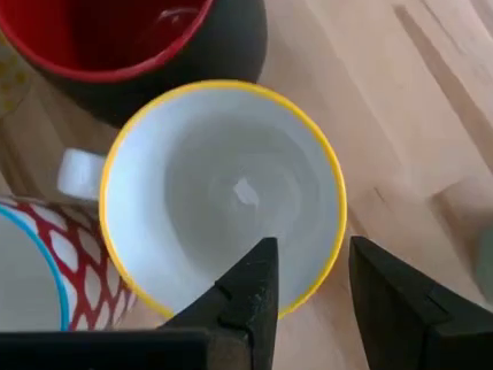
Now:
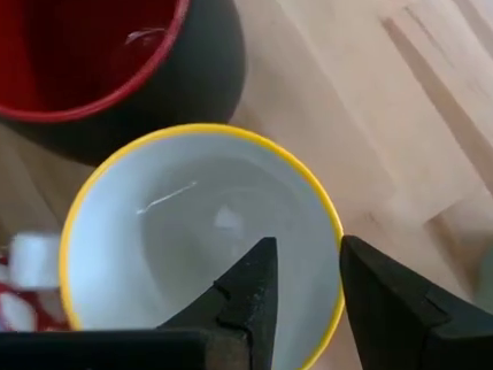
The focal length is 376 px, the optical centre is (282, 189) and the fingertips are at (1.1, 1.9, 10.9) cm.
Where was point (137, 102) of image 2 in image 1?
[169, 70]
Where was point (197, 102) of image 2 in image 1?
[223, 72]
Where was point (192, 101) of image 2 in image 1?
[219, 71]
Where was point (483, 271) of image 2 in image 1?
[481, 247]
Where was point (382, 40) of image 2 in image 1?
[393, 26]
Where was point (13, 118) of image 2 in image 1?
[57, 74]
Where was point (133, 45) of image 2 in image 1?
[164, 22]
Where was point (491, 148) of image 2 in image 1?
out of view
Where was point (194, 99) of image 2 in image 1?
[221, 69]
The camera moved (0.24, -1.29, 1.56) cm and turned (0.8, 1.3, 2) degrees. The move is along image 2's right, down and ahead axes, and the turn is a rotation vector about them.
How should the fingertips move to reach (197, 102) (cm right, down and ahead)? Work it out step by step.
In image 1: (223, 72)
Lens distortion: small
Without the rotation = (223, 72) rotated by (-0.8, -1.3, -2) degrees = (211, 80)
Disparity in y = 80 − 102 = -22 px
Pixels from centre = 80 − 189 = -109 px
Depth = (focal length × move down − pixels from centre × move ahead) ÷ disparity = (376 × (-1.29) − (-109) × 1.56) ÷ (-22) = (-485.04 − (-170.04)) ÷ (-22) = -315 ÷ (-22) = 14.3 cm
Right of the camera = (x − centre x) × depth ÷ focal length = (197 − 282) × 14.3 ÷ 376 = -3.2 cm
Down from the camera = (y − centre y) × depth ÷ focal length = (102 − 189) × 14.3 ÷ 376 = -3.3 cm
From the fingertips = (right, down, depth) − fingertips = (-3.2, -3.3, 14.3) − (1.1, 1.9, 10.9) = (-4.3, -5.2, 3.4) cm
Is that point where the fingertips would close? no
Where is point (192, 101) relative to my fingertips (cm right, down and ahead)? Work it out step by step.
In image 1: (219, 71)
Lens distortion: small
Without the rotation = (219, 71) rotated by (-0.8, -1.3, -2) degrees = (206, 79)
Disparity in y = 79 − 101 = -22 px
Pixels from centre = 79 − 189 = -110 px
Depth = (focal length × move down − pixels from centre × move ahead) ÷ disparity = (376 × (-1.29) − (-110) × 1.56) ÷ (-22) = (-485.04 − (-171.6)) ÷ (-22) = -313.44 ÷ (-22) = 14.2 cm
Right of the camera = (x − centre x) × depth ÷ focal length = (192 − 282) × 14.2 ÷ 376 = -3.4 cm
Down from the camera = (y − centre y) × depth ÷ focal length = (101 − 189) × 14.2 ÷ 376 = -3.3 cm
From the fingertips = (right, down, depth) − fingertips = (-3.4, -3.3, 14.2) − (1.1, 1.9, 10.9) = (-4.5, -5.2, 3.3) cm
Is that point where the fingertips would close? no
